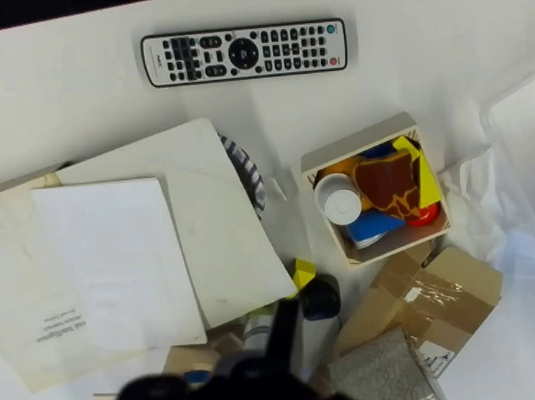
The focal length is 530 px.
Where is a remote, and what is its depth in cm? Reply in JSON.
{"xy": [301, 47], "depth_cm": 53.8}
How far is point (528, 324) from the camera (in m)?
0.739
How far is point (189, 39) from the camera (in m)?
0.524
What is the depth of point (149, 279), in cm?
61.3
